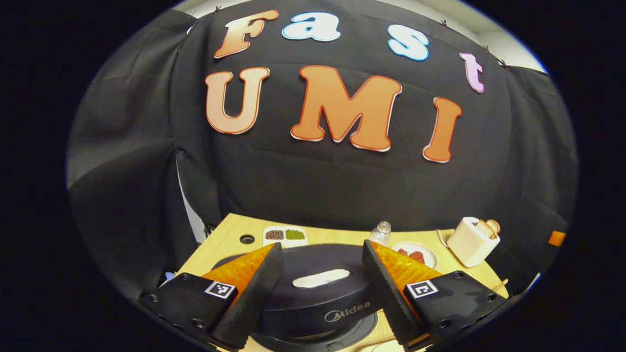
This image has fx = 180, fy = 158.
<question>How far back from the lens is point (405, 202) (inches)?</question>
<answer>~25.3 inches.</answer>
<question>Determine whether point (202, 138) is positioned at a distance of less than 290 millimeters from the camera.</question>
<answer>No.</answer>
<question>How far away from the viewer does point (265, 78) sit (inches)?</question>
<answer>~20.6 inches.</answer>
